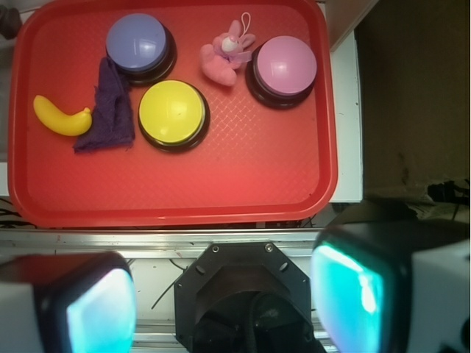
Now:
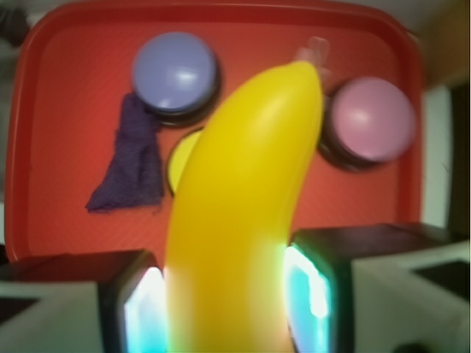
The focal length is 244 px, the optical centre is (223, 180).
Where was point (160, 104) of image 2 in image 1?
[128, 65]
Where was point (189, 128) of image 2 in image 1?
[152, 86]
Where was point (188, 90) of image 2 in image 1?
[148, 54]
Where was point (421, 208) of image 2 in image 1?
[334, 132]
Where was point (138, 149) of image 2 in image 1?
[113, 101]
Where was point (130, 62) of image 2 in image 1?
[104, 40]
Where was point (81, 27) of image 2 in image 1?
[64, 18]
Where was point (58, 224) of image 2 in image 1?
[52, 170]
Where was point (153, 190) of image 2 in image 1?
[127, 133]
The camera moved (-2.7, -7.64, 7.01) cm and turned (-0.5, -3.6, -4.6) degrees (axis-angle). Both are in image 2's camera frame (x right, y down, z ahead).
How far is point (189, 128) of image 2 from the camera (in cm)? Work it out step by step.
In image 1: (152, 86)
Lens distortion: small
With the camera's turn undone = (152, 86) rotated by (0.5, 3.6, 4.6) degrees = (176, 80)
Disparity in y = 80 - 128 = -48 px
Pixels from centre = 80 - 180 = -100 px
Depth = (focal length * move down - pixels from centre * move ahead) / disparity = (244 * (-7.64) - (-100) * 7.01) / (-48) = (-1864.16 - (-701)) / (-48) = -1163.16 / (-48) = 24.2 cm
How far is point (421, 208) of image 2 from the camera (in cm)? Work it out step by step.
In image 1: (334, 132)
Lens distortion: too large to triangulate
Depth by eye ~ 21.5 cm
